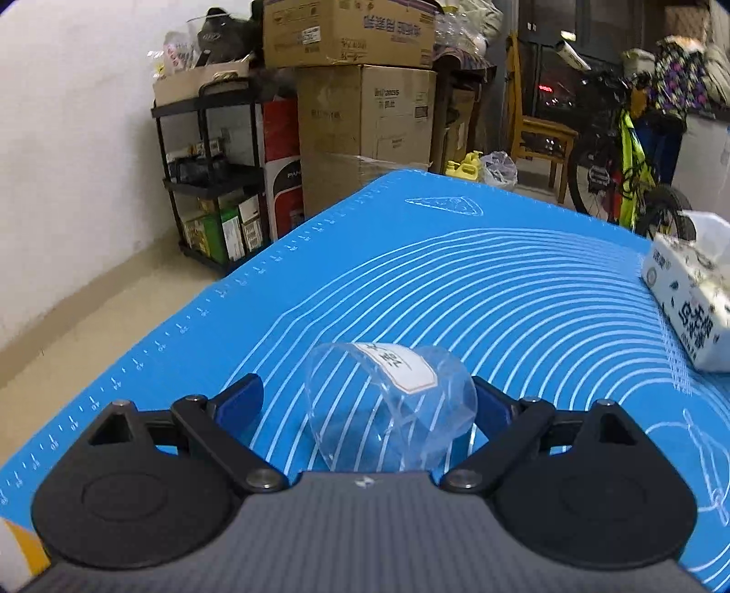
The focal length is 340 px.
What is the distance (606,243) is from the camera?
312mm

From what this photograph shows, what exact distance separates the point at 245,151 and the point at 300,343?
3.017 feet

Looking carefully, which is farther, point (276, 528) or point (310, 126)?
point (310, 126)

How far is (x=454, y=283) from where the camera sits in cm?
24.2

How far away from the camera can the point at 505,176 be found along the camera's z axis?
149.8 cm

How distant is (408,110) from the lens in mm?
890

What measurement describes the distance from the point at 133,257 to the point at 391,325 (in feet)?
3.706

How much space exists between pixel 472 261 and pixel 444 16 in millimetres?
1075

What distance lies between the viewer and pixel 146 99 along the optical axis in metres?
0.757

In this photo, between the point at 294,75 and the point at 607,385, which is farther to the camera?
the point at 294,75

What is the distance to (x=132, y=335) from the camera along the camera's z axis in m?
0.811

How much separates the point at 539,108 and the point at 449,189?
267.4cm

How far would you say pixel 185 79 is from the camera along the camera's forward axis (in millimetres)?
642

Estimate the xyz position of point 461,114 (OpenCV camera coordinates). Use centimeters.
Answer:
(41.9, -80.7, 130.4)

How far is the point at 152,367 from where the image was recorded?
0.170m

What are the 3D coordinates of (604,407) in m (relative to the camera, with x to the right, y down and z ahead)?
(0.068, 0.032, 0.077)

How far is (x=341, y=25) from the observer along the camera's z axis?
58.7 cm

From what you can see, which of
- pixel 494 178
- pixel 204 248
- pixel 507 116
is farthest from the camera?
pixel 507 116

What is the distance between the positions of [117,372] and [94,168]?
968 mm

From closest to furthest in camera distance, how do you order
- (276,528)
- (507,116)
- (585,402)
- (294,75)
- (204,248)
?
(276,528)
(585,402)
(294,75)
(204,248)
(507,116)

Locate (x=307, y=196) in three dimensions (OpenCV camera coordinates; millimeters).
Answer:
(-183, -315, 1023)

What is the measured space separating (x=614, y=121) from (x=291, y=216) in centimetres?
129.6

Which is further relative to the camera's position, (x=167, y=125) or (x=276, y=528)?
(x=167, y=125)
